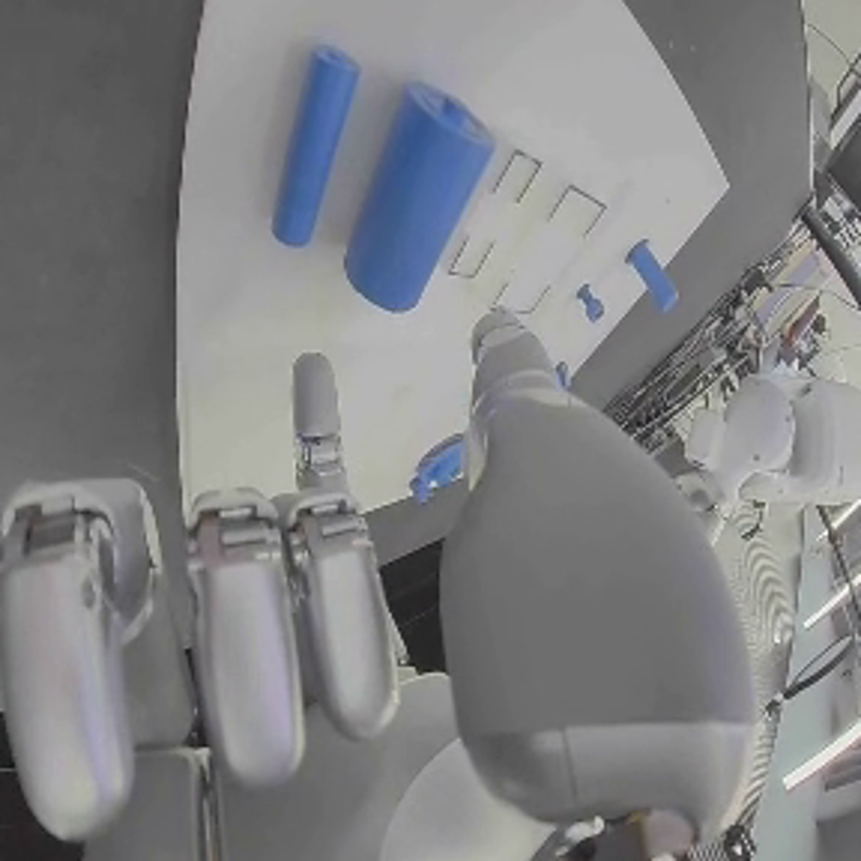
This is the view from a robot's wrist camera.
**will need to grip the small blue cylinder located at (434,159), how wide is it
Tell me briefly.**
That'd be about 1.1 in.

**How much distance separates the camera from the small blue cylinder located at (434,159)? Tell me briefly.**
Maybe 4.2 in.

